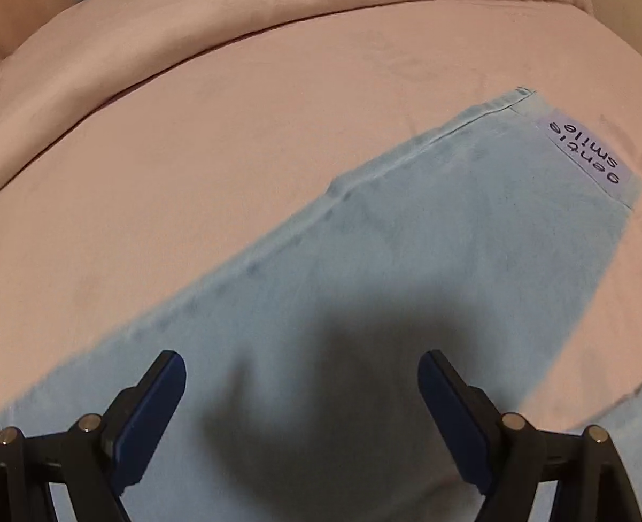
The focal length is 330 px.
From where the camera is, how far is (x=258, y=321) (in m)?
0.191

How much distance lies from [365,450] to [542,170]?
23.2cm

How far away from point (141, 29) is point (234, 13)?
13.4 centimetres

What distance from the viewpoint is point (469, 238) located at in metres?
0.194

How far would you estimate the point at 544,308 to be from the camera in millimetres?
168

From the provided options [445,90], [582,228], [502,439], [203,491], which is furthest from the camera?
[445,90]

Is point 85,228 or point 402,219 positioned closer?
point 402,219

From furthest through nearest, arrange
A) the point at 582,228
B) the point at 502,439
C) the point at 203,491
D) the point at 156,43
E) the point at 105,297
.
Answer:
the point at 156,43 > the point at 105,297 > the point at 582,228 > the point at 203,491 > the point at 502,439

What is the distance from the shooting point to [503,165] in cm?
21.2

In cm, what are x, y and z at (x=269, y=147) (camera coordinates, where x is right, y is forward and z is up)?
(-4.2, 26.0, 9.4)

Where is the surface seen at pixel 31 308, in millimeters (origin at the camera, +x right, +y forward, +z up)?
(-295, 236, -48)

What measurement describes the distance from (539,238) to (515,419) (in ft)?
0.519

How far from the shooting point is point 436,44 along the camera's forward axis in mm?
301

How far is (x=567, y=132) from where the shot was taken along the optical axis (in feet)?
0.726

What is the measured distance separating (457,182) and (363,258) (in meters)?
0.088

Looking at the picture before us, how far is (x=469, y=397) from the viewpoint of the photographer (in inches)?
3.34

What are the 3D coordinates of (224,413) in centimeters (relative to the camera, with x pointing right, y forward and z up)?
(-5.5, 16.9, -8.8)

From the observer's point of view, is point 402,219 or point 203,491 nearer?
point 203,491

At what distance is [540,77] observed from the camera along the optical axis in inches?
10.21

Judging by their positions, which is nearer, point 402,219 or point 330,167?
point 402,219

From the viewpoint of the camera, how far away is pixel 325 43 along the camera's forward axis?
1.072ft

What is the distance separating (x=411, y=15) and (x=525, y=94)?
206 mm

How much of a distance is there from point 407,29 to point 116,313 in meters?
0.434
